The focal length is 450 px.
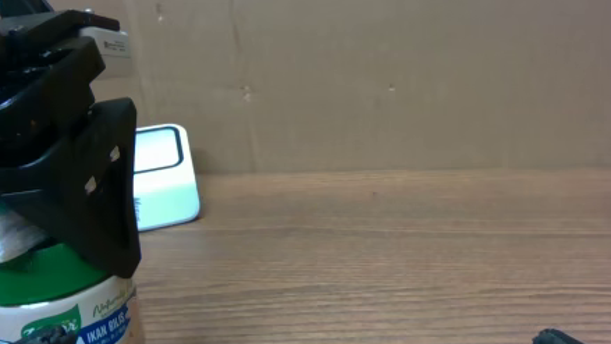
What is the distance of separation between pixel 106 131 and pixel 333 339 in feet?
0.801

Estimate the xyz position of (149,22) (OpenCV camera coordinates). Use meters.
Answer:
(-0.204, -0.195, 0.600)

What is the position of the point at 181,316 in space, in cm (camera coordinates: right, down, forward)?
(-10.6, 12.5, 38.6)

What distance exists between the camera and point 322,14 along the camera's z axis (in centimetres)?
56.3

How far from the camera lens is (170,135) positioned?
0.575m

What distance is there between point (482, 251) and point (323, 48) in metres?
0.313

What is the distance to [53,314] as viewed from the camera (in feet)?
0.613

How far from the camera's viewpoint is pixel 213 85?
0.621 metres

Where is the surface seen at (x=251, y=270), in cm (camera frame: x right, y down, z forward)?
(-5.2, 9.6, 43.8)

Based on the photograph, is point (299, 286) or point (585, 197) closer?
point (299, 286)

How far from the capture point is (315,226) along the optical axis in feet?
1.663

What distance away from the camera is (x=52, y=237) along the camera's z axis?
185 mm

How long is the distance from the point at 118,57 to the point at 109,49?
0.41 inches

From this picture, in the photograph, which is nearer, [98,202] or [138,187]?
[98,202]

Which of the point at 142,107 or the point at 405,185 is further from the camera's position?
the point at 142,107

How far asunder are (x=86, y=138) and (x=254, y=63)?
0.452 metres

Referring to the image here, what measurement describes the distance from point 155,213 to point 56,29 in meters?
0.343

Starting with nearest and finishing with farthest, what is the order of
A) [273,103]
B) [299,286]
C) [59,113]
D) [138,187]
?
[59,113], [299,286], [138,187], [273,103]

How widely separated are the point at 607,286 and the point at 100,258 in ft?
1.294

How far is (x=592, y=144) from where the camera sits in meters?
0.574

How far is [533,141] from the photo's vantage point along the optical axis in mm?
584

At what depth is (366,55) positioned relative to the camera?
574 mm

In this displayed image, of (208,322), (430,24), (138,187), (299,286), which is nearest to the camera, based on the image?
(208,322)
